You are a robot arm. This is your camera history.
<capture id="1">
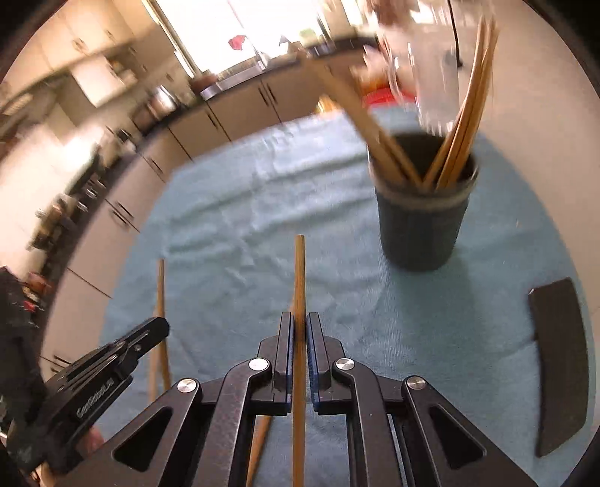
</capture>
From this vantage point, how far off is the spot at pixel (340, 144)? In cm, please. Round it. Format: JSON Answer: {"estimate_cm": 34}
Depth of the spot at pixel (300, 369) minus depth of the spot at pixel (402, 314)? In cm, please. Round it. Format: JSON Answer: {"estimate_cm": -6}
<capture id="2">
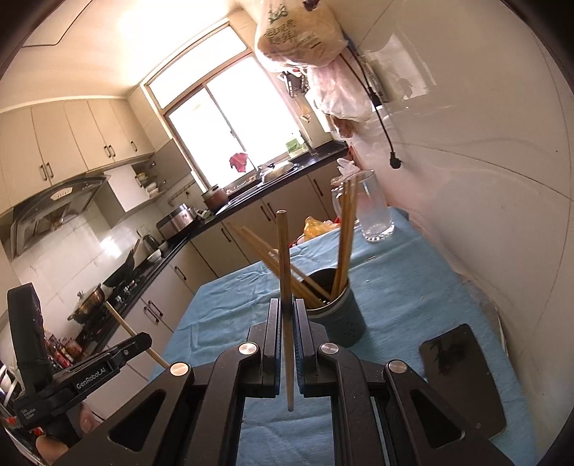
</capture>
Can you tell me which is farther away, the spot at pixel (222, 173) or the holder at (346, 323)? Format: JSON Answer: {"estimate": "spot at pixel (222, 173)"}
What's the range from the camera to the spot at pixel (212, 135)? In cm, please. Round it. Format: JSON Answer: {"estimate_cm": 192}
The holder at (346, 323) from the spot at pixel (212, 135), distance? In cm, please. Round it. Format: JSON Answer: {"estimate_cm": 220}
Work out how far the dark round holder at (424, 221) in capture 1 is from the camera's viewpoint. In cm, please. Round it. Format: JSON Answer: {"estimate_cm": 13}
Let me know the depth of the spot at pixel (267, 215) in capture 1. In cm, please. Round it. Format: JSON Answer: {"estimate_cm": 29}
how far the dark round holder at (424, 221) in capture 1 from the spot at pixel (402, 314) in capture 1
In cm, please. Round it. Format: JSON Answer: {"estimate_cm": 8}
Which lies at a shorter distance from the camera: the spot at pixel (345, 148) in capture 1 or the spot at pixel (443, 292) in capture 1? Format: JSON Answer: {"estimate": "spot at pixel (443, 292) in capture 1"}
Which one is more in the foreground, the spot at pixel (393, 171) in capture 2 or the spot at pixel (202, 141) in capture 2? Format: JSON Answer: {"estimate": "spot at pixel (393, 171) in capture 2"}
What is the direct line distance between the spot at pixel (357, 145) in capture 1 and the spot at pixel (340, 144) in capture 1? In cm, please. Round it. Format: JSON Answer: {"estimate_cm": 3}
